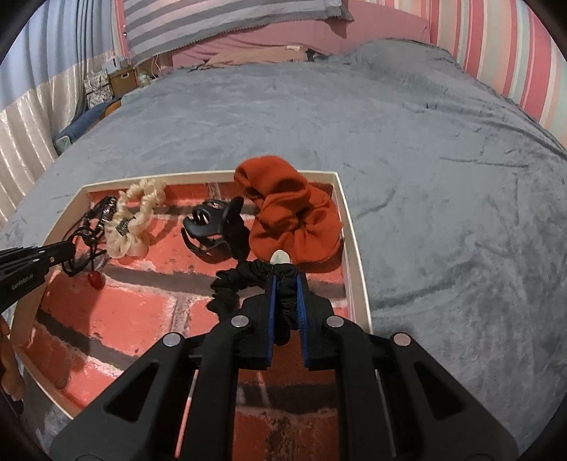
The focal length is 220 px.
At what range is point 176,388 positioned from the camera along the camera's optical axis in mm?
46

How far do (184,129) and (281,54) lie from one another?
1173 mm

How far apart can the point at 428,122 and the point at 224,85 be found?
0.627 metres

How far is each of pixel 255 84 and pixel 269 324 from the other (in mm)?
690

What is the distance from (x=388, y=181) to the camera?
236 millimetres

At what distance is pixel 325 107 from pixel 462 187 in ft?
1.035

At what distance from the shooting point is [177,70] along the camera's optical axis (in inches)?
46.95

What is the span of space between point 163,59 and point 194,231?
194.2 centimetres

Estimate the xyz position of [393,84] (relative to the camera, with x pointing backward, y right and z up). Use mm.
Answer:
(-580, 388, 495)

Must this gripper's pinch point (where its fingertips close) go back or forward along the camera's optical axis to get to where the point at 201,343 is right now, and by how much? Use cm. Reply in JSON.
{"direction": "back", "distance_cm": 6.2}

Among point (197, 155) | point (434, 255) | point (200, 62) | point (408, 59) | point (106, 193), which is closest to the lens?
point (434, 255)

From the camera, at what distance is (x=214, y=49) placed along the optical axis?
1165 millimetres

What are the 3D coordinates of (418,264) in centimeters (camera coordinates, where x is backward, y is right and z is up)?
(-15.9, 11.5, -3.3)

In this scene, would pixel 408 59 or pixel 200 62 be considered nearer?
pixel 408 59

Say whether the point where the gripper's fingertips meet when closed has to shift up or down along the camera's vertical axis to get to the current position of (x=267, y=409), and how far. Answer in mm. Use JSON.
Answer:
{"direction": "down", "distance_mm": 73}

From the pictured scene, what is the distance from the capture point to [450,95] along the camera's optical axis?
1.173ft

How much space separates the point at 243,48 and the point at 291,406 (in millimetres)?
1757

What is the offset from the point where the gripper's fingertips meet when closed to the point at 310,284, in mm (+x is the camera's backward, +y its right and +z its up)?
(-27, 19, -7)

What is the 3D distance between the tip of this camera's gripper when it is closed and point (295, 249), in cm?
3.1

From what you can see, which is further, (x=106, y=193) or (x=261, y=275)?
(x=106, y=193)

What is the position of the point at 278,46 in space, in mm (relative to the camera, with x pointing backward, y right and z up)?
(-1133, -32, 1222)

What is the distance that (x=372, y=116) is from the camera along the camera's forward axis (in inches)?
14.98

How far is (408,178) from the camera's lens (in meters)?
0.238

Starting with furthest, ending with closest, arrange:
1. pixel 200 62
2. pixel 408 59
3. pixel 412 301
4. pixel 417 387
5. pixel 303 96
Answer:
pixel 200 62 > pixel 408 59 > pixel 303 96 > pixel 412 301 > pixel 417 387

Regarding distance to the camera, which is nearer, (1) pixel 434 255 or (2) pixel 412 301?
(2) pixel 412 301

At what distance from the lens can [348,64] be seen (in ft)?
3.211

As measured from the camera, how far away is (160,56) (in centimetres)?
116.9
